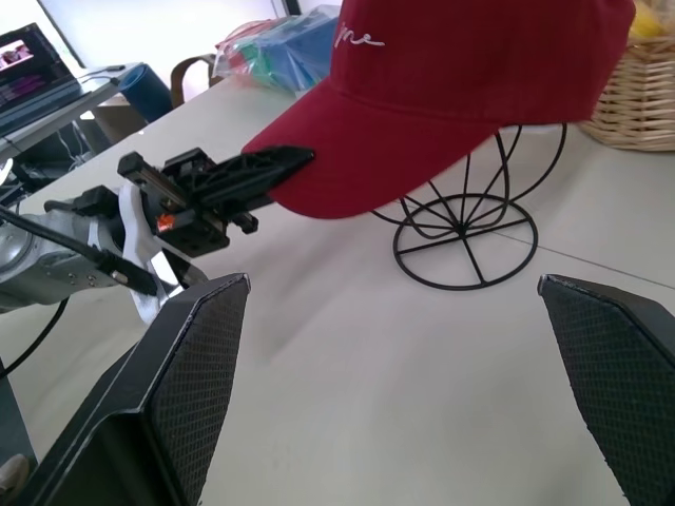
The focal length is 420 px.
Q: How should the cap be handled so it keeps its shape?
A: Hold it gently by the brim and avoid squashing the crown.
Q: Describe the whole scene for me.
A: A robot arm on the left is gripping the brim of a red cap above a pale tabletop, with a black wire stand beneath the cap. Two dark gripper fingers frame the bottom of the view. Behind are part of a wicker basket, a plastic bag with colorful contents, and a screen at the far left.
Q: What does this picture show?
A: It shows a robot gripper holding the brim of a red cap over a black wire stand on a light-colored table.
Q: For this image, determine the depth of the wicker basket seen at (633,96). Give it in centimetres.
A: roughly 38.1 centimetres
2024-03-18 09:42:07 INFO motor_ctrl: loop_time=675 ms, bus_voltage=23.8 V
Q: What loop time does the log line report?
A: The log line reports a loop time of 675 ms.
